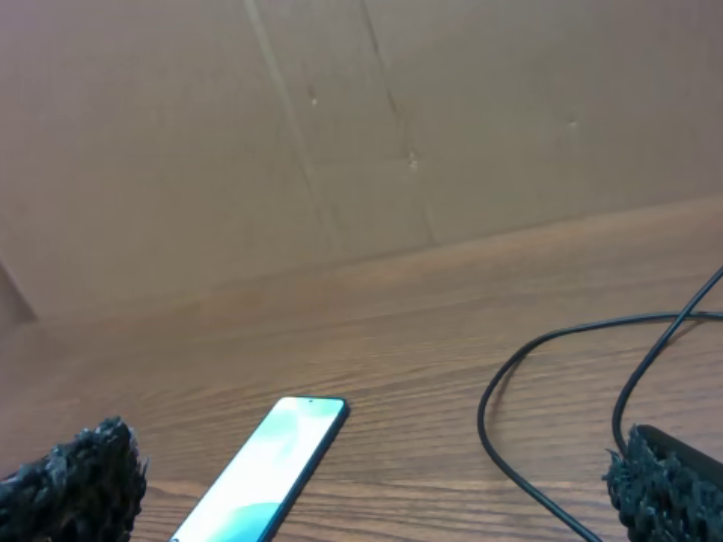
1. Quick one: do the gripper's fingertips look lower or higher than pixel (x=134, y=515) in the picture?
higher
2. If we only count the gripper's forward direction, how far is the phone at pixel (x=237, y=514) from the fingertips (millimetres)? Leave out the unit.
162
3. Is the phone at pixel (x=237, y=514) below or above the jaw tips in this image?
below
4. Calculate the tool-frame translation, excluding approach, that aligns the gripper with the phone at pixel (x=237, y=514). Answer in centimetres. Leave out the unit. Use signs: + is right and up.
-11, -22
